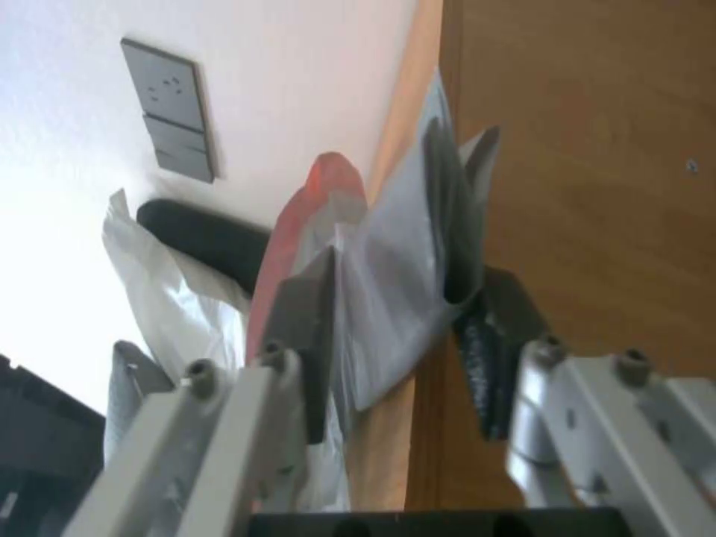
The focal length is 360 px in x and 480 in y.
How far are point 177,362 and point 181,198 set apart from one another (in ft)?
0.717

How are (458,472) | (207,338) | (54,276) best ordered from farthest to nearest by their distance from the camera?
(54,276) → (207,338) → (458,472)

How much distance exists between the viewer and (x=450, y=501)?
12.5 centimetres

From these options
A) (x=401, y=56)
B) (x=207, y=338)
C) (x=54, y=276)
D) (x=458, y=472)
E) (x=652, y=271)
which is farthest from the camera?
(x=54, y=276)

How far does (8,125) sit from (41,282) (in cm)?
57.8

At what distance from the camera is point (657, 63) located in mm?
244

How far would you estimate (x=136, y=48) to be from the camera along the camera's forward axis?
0.432 metres

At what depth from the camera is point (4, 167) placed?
645 millimetres

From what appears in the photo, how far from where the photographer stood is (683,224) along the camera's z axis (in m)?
0.196

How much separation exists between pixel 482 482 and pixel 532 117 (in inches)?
5.84

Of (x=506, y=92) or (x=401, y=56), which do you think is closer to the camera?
(x=506, y=92)

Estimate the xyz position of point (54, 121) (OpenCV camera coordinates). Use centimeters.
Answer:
(-46.8, -16.7, 55.0)

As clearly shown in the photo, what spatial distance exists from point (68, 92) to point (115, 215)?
154 mm

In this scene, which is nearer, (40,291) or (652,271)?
(652,271)

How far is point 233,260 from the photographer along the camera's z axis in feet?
2.218

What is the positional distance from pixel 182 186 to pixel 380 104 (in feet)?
1.223

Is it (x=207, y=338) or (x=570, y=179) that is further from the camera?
(x=207, y=338)

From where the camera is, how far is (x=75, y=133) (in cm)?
56.1

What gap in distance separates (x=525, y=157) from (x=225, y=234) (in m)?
0.576

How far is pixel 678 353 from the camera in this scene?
0.167 meters

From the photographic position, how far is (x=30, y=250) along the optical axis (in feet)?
2.843

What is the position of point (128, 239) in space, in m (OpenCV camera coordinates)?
(-0.392, -0.035, 0.610)

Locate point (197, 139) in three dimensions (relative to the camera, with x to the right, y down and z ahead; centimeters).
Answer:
(-23.4, -13.7, 51.9)
